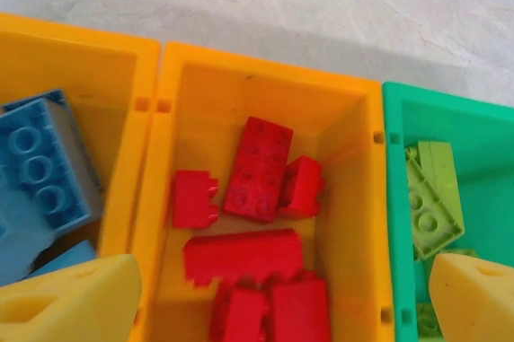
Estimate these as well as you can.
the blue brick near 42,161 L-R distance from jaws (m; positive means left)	0.12
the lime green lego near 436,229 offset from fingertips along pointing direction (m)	0.11
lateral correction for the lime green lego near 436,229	right
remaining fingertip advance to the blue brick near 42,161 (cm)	8
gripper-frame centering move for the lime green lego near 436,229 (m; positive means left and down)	-0.10, 0.08
